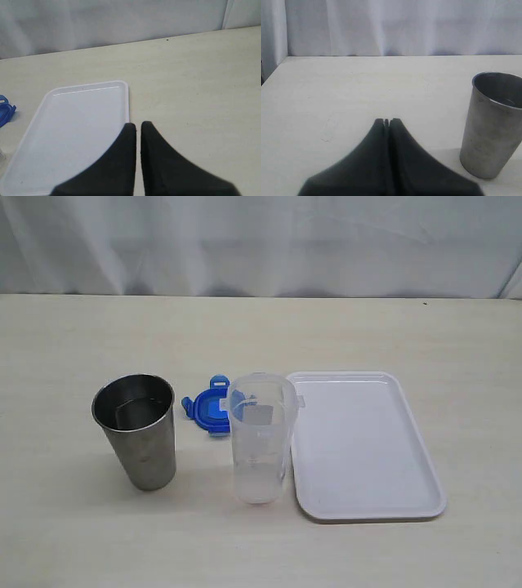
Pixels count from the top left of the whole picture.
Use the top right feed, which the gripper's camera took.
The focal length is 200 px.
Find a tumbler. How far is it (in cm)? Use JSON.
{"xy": [492, 124], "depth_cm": 24.2}
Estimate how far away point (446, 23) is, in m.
0.651
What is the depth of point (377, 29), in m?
0.643
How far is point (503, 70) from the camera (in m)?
0.601
